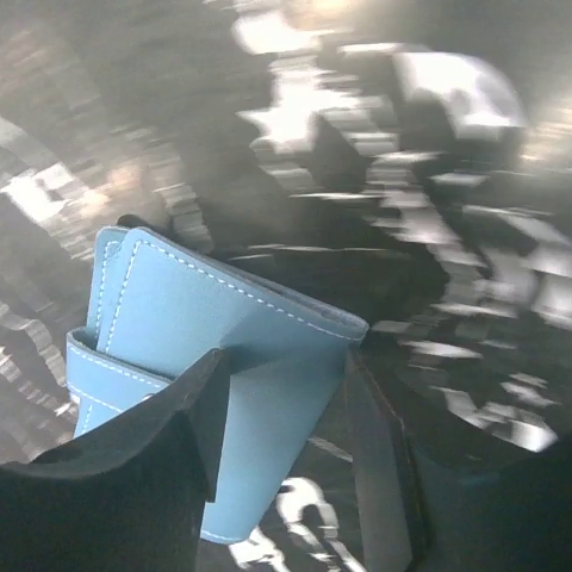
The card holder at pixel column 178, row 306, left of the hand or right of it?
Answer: left
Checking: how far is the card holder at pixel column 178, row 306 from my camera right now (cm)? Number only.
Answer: 14.1
